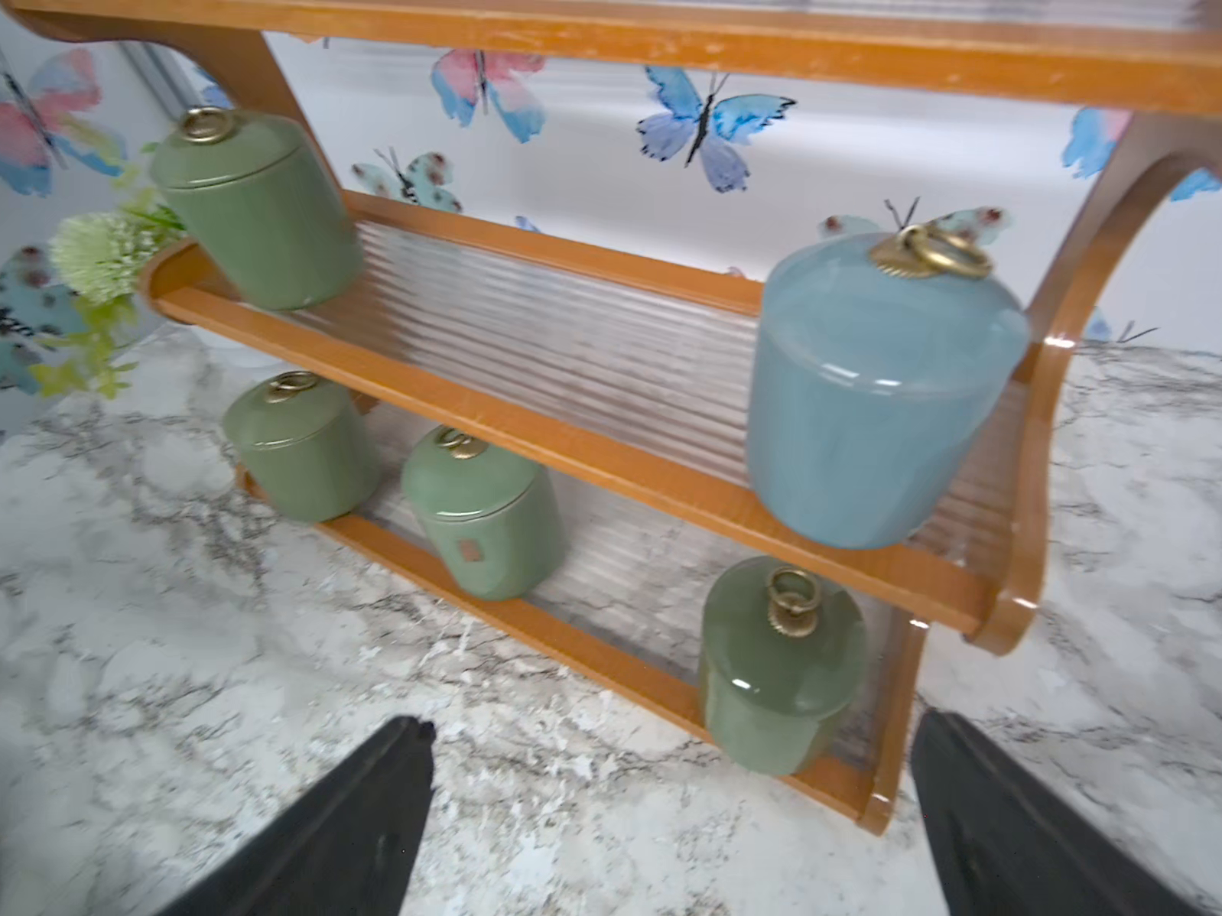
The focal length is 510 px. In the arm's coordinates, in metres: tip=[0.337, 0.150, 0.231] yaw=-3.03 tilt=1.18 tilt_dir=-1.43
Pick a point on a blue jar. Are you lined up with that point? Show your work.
Blue jar: at (894, 336)
Going straight down, the gripper lands at: (694, 870)
Gap right in the picture ≈ 0.057 m
Gap up in the picture ≈ 0.089 m
Picture right, in the arm's axes = (cos(yaw), sin(yaw)) = (cos(-3.03), sin(-3.03)) = (-0.994, -0.111)
Picture up, in the arm's axes = (-sin(yaw), cos(yaw)) = (0.111, -0.994)
Move = gap right * picture right + gap up * picture up = 0.057 * (-0.994, -0.111) + 0.089 * (0.111, -0.994) = (-0.047, -0.095) m
Target = tip + move = (0.337, 0.150) + (-0.047, -0.095) = (0.290, 0.055) m
Length of the move = sqrt((-0.047)^2 + (-0.095)^2) = 0.106 m
Lined up (within 0.02 m)? 0.106 >= 0.02, so no
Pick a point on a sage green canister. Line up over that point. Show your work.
Sage green canister: at (241, 180)
Going straight down, the gripper lands at: (694, 870)
Gap right in the picture ≈ -0.213 m
Gap up in the picture ≈ 0.233 m
Picture right, in the arm's axes = (cos(yaw), sin(yaw)) = (cos(-3.03), sin(-3.03)) = (-0.994, -0.111)
Picture up, in the arm's axes = (-sin(yaw), cos(yaw)) = (0.111, -0.994)
Move = gap right * picture right + gap up * picture up = -0.213 * (-0.994, -0.111) + 0.233 * (0.111, -0.994) = (0.238, -0.208) m
Target = tip + move = (0.337, 0.150) + (0.238, -0.208) = (0.575, -0.058) m
Length of the move = sqrt(0.238^2 + (-0.208)^2) = 0.316 m
Lined up before moving (within 0.02 m)? 0.316 >= 0.02, so no
